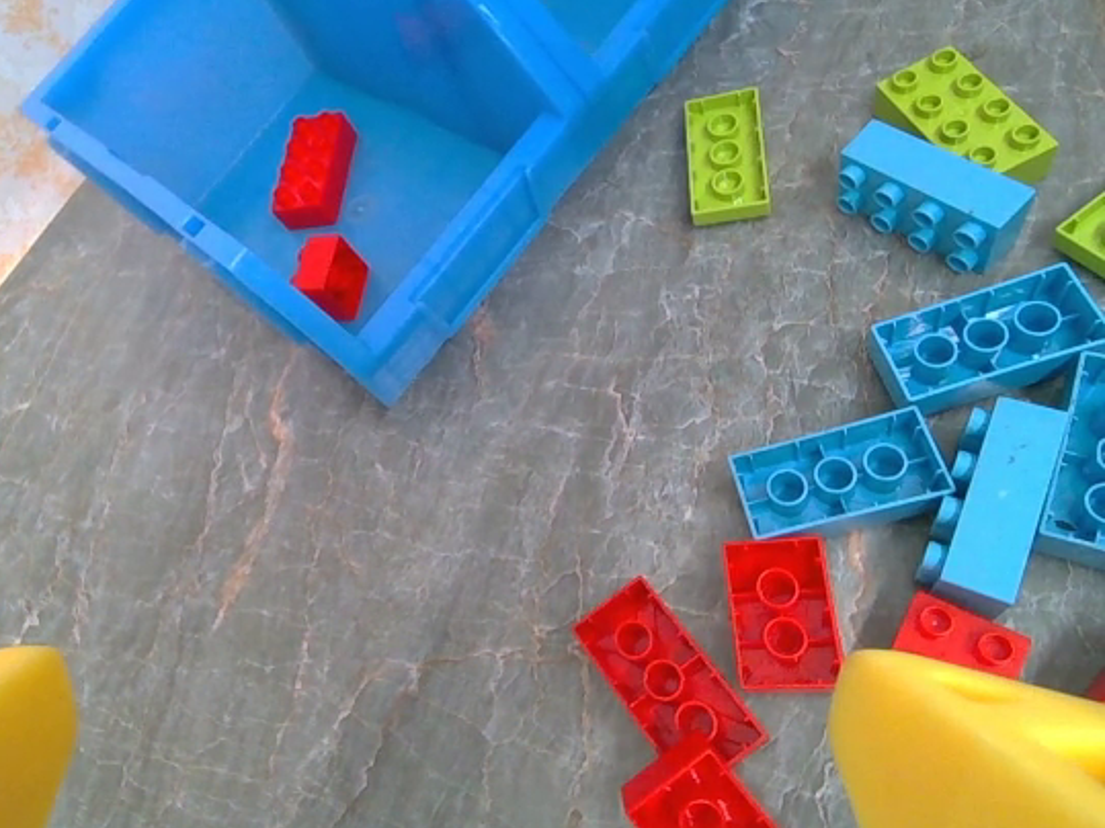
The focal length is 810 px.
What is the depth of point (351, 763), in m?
0.318
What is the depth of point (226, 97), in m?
0.472
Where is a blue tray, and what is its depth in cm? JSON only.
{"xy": [288, 7], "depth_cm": 45.2}
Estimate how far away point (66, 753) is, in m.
0.095
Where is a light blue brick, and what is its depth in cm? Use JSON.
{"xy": [956, 210], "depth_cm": 28.4}
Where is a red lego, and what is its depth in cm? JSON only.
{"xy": [642, 650], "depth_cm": 27.6}
